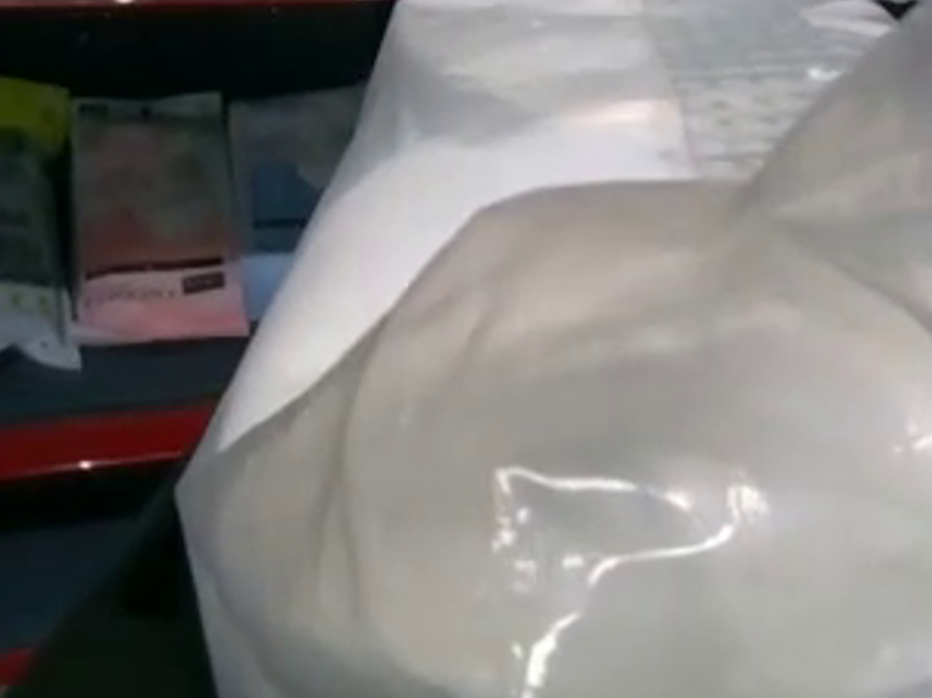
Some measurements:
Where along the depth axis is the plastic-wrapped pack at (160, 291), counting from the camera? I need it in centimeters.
Close to 70 cm.

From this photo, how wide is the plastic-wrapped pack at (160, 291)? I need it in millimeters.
Maybe 112 mm.

